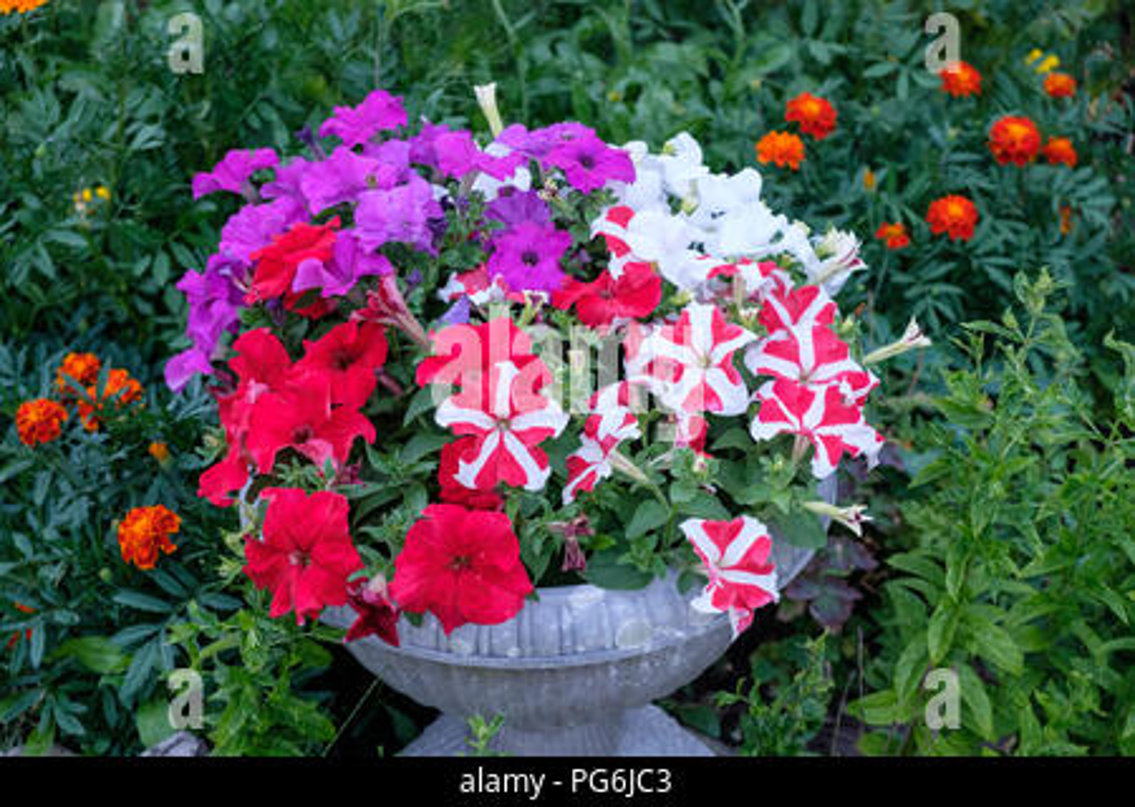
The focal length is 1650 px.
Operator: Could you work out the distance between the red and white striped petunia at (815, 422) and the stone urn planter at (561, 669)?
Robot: 21.2 centimeters
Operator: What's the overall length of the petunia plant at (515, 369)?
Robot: 41.2 centimeters
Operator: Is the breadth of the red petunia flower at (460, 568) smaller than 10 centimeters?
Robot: Yes
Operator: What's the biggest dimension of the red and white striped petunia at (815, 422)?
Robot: 7.7 centimeters
